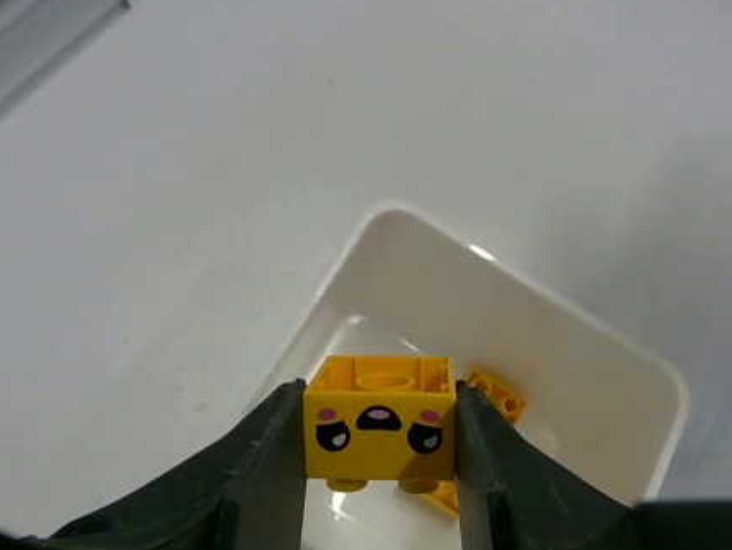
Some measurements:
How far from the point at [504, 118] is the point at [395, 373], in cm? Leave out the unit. 27.1
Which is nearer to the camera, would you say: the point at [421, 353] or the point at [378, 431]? point at [378, 431]
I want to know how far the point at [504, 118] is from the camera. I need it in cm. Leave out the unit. 38.5
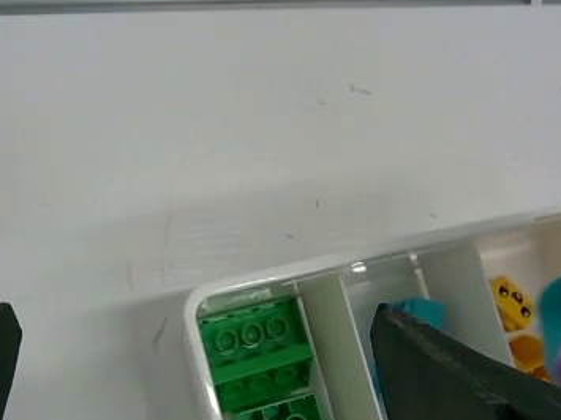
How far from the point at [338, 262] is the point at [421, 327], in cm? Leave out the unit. 18.1
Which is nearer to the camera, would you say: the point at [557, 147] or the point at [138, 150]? point at [138, 150]
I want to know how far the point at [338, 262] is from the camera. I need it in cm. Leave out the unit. 30.7
